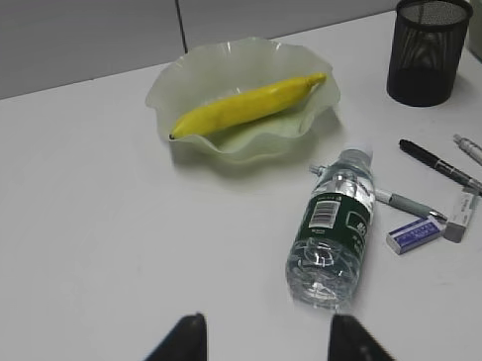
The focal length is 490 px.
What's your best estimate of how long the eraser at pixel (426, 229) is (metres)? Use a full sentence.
In real life, the eraser at pixel (426, 229) is about 0.051m long.

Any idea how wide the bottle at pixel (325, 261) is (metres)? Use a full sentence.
The real-world width of the bottle at pixel (325, 261) is close to 0.054m.

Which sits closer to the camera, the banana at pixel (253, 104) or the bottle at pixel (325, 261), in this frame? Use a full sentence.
Between the bottle at pixel (325, 261) and the banana at pixel (253, 104), the nearer to the camera turns out to be the bottle.

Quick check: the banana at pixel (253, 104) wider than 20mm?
yes

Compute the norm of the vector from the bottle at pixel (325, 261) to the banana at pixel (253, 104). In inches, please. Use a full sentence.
Measured point to point, the bottle at pixel (325, 261) and the banana at pixel (253, 104) are 9.8in apart.

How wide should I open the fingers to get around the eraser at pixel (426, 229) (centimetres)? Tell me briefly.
The true width of the eraser at pixel (426, 229) is 2.2cm.

